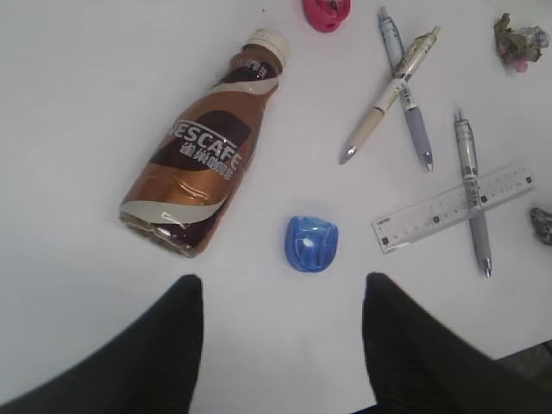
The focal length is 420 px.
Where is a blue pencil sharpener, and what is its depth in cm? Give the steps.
Location: (312, 244)
Opposite edges: (306, 272), (314, 217)
Size in pixels = √((314 − 306)² + (272 − 217)²) = 56 px
Physical size ≈ 4.0 cm
Depth = focal length × physical size / size in pixels = 420 × 4.0 / 56 = 30.0 cm
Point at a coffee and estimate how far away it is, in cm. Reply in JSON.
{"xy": [207, 164], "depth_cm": 25.1}
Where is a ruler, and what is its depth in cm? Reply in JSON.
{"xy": [432, 211], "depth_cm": 36.1}
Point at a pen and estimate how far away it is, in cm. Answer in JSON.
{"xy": [470, 185], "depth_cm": 37.2}
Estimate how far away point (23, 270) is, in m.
0.264
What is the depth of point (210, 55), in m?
0.324
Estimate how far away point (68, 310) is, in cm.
26.8
